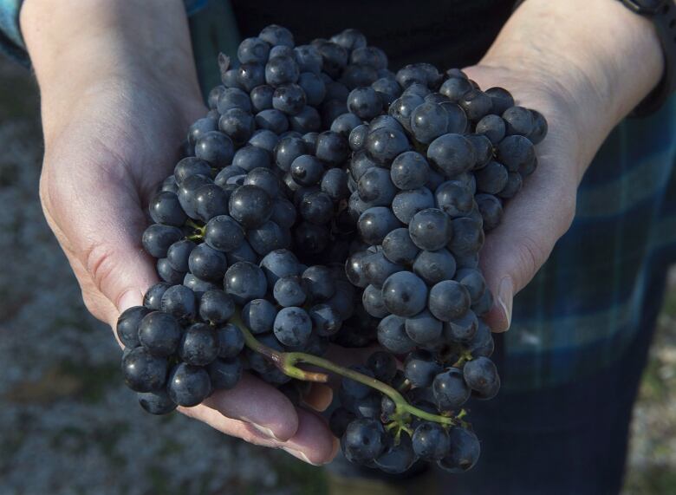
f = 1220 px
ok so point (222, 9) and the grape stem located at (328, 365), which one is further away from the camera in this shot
Point (222, 9)
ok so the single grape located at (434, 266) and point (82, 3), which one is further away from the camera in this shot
Point (82, 3)
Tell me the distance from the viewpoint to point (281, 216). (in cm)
48.3 cm
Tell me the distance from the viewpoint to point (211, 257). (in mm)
463 mm
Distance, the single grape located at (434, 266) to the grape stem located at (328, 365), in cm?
5.6 cm
